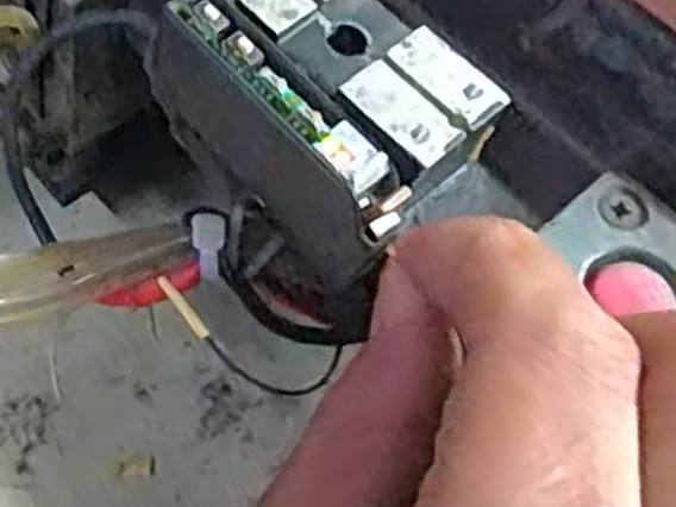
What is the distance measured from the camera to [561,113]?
8.33 inches

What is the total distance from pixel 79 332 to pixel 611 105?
0.184 m

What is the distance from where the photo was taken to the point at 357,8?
19.4 cm

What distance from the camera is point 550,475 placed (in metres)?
0.132

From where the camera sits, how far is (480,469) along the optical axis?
0.133 meters

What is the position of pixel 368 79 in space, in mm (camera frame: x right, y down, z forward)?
(5, -33, 183)

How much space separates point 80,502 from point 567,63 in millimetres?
189

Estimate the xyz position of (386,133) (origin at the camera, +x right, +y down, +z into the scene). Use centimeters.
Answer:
(0.8, -2.2, 18.0)

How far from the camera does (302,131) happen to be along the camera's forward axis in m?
0.179

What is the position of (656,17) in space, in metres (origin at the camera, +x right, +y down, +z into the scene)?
(0.058, -0.045, 0.198)

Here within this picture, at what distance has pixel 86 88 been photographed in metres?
0.248

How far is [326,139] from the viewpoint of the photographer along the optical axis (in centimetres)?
17.8

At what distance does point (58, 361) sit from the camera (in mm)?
307

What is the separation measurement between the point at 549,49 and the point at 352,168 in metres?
0.055

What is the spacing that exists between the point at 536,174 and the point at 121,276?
9.1 cm

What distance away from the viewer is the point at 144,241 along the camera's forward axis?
0.679 ft

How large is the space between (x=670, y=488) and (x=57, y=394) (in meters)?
0.210
